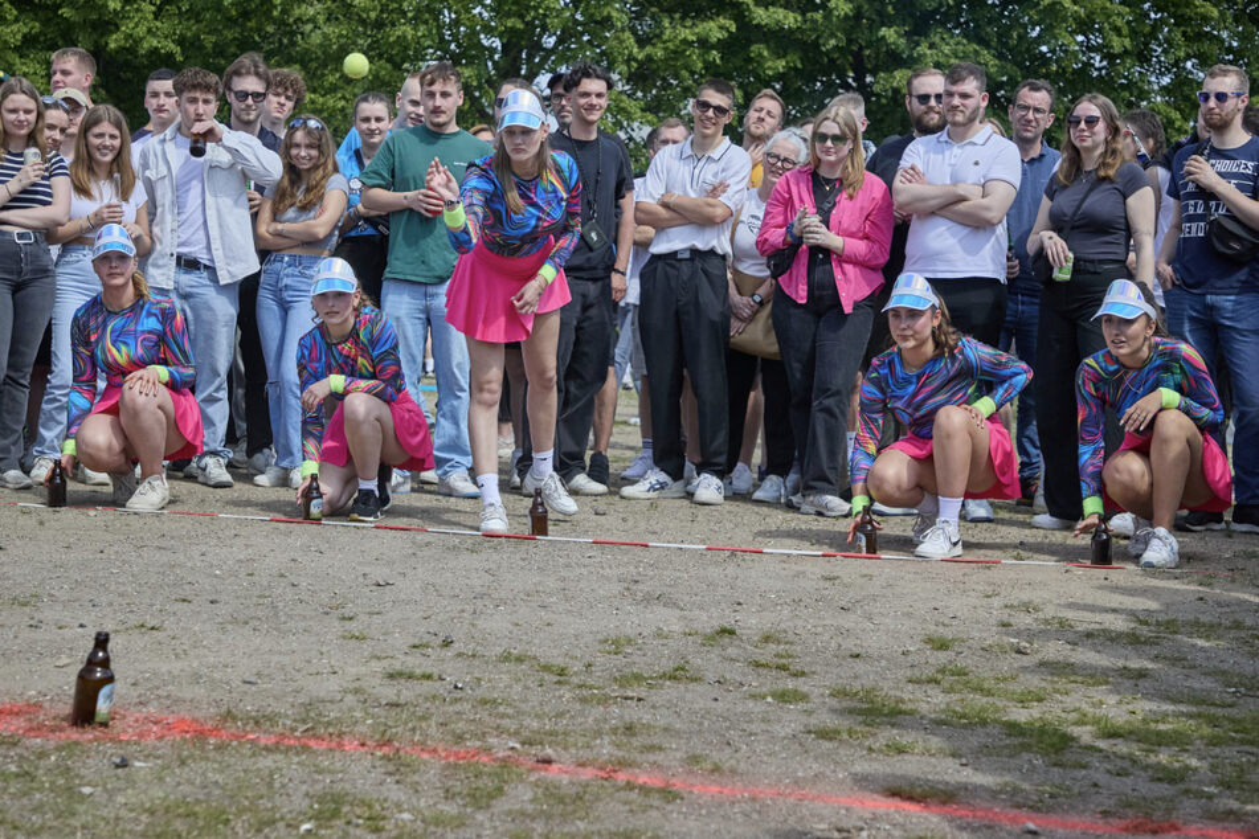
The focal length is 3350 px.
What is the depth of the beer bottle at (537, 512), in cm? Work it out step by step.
Endpoints: (537, 488), (539, 536)
Real size ≈ 23.0 cm
Size in the image = sqrt((539 - 537)^2 + (536 - 488)^2) = 48 px
Depth = focal length * real size / size in the image = 3350 * 23.0 / 48 = 1605.2 cm
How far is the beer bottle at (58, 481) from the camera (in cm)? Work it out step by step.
Endpoints: (56, 459), (56, 507)
Real size ≈ 23.9 cm
Size in the image = 507 - 459 = 48 px
Depth = focal length * real size / size in the image = 3350 * 23.9 / 48 = 1668.0 cm
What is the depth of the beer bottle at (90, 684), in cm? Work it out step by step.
Endpoints: (102, 630), (89, 726)
Real size ≈ 24.9 cm
Size in the image = sqrt((102 - 89)^2 + (726 - 630)^2) = 97 px
Depth = focal length * real size / size in the image = 3350 * 24.9 / 97 = 859.9 cm
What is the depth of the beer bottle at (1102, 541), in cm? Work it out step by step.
Endpoints: (1101, 518), (1101, 565)
Real size ≈ 21.8 cm
Size in the image = 565 - 518 = 47 px
Depth = focal length * real size / size in the image = 3350 * 21.8 / 47 = 1553.8 cm
